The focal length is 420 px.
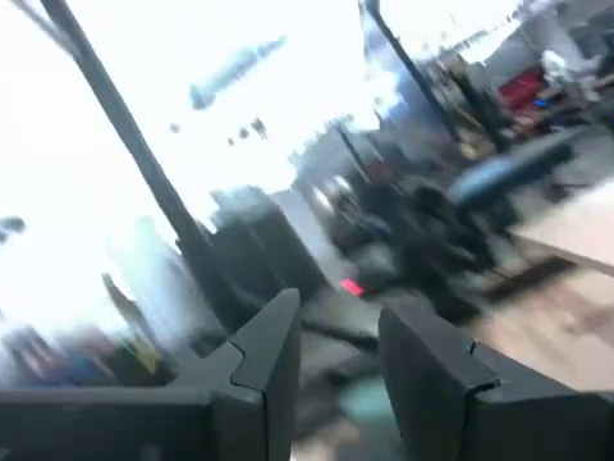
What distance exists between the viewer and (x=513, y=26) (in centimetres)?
445.8

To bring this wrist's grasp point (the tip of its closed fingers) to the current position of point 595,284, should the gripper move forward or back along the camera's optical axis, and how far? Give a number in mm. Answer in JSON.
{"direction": "forward", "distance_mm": 499}

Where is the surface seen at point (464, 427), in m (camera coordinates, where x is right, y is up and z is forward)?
(0.023, -0.029, 0.061)

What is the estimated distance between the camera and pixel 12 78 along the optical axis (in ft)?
8.19

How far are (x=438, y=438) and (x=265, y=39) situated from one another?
3.38 meters

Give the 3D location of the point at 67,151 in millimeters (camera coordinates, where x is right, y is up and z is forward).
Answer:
(-1693, 555, 2882)

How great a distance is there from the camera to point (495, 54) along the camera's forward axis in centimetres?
453.5

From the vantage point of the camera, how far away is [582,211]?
456 millimetres

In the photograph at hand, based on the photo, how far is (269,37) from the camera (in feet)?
10.17

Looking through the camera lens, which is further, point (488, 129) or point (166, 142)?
point (166, 142)

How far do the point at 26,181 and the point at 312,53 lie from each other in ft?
7.45

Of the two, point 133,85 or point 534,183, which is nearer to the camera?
point 534,183

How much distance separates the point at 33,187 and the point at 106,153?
54.6 cm

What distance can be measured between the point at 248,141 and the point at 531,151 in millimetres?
2630

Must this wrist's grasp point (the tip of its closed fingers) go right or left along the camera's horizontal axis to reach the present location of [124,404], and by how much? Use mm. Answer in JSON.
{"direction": "left", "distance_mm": 24}

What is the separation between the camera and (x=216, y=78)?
10.224ft

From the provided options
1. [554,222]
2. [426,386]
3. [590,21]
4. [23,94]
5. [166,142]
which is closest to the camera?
[426,386]

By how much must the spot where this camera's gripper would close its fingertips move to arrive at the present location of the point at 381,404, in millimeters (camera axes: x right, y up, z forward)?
(91, -212, 444)

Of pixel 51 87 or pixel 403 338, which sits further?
pixel 51 87

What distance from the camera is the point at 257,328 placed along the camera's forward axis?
7.9 centimetres

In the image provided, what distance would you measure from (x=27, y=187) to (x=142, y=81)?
1.08m

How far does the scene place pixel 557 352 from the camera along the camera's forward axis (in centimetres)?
51.0

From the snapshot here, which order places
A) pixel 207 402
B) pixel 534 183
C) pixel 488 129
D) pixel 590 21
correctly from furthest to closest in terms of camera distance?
pixel 590 21 → pixel 488 129 → pixel 534 183 → pixel 207 402

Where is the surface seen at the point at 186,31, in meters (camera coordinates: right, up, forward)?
(-0.848, 1.394, 2.885)

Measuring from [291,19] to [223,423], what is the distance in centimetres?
343.8

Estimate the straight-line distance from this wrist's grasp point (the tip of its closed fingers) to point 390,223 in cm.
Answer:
58.4

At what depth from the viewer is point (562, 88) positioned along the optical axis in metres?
4.42
